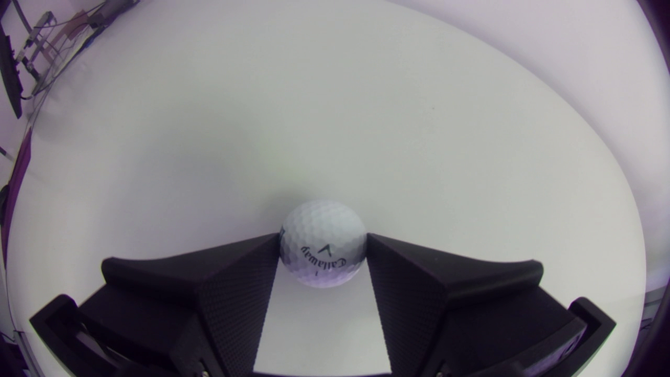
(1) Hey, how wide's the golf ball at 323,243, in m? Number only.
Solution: 0.048
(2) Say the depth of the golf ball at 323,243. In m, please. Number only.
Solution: 0.120
